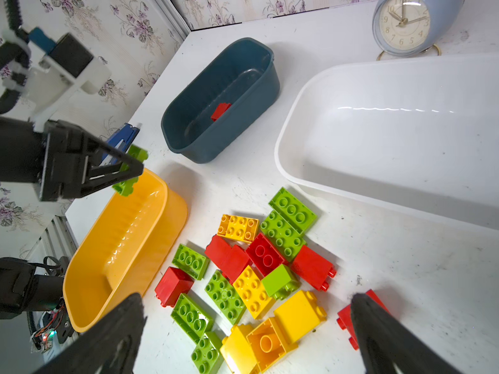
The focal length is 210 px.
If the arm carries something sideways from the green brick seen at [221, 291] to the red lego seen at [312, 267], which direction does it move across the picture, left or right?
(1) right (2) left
1
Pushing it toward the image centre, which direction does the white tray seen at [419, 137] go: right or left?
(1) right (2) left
2
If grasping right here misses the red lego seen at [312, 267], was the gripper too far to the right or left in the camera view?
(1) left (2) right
1
